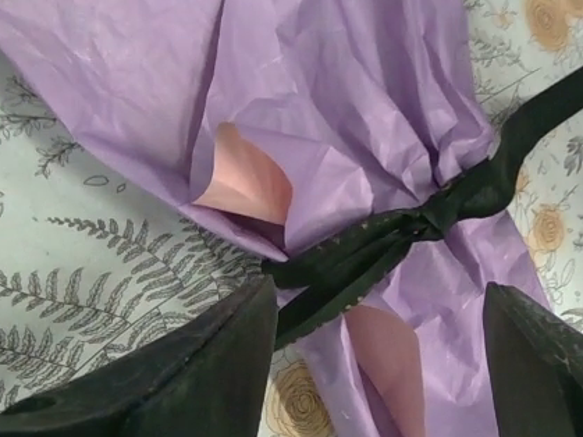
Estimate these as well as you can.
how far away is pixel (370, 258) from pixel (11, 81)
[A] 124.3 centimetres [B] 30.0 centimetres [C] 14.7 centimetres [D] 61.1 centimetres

[C] 14.7 centimetres

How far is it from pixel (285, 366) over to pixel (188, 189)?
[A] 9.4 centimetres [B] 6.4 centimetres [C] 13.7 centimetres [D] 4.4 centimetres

[A] 9.4 centimetres

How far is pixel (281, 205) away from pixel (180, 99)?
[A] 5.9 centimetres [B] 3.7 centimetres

[A] 5.9 centimetres

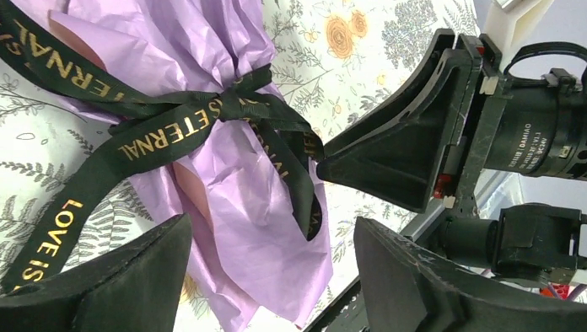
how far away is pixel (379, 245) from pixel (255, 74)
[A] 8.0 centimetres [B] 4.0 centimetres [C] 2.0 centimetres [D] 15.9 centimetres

[D] 15.9 centimetres

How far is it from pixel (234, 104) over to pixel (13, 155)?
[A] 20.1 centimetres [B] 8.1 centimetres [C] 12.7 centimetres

[C] 12.7 centimetres

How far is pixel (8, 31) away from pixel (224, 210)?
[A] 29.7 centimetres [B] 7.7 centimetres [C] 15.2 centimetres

[C] 15.2 centimetres

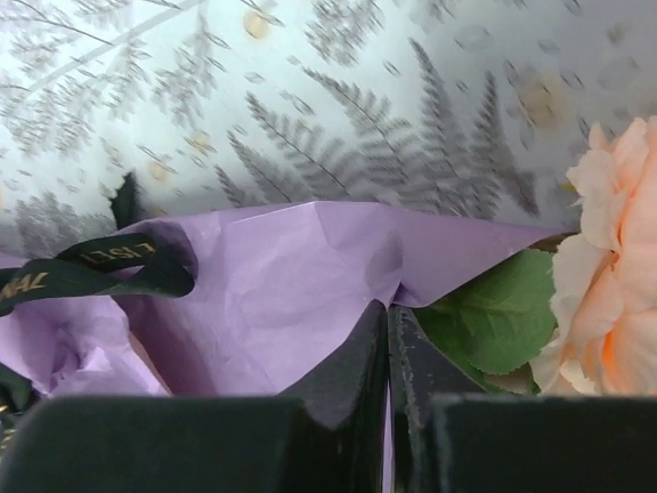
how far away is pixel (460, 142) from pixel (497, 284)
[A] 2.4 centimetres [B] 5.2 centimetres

[B] 5.2 centimetres

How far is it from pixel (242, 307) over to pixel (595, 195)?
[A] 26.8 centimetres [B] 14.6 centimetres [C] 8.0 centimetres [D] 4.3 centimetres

[B] 14.6 centimetres

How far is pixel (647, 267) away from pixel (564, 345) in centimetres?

2.7 centimetres.

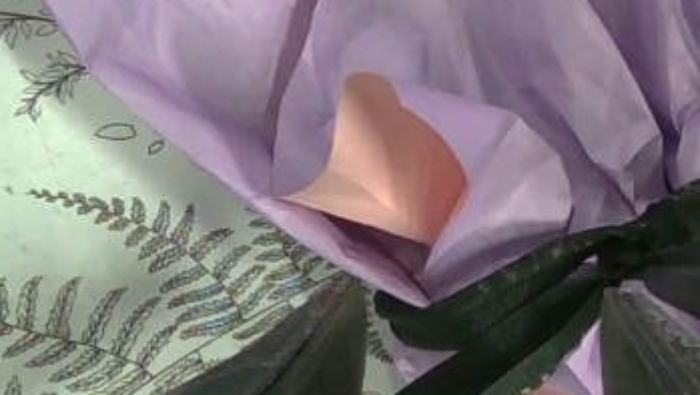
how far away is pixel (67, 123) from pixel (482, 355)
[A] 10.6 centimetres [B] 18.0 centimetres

[A] 10.6 centimetres

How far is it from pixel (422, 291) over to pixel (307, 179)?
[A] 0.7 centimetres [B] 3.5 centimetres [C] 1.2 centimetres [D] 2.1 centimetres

[B] 3.5 centimetres

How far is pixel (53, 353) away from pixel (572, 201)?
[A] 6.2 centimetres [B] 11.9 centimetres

[B] 11.9 centimetres

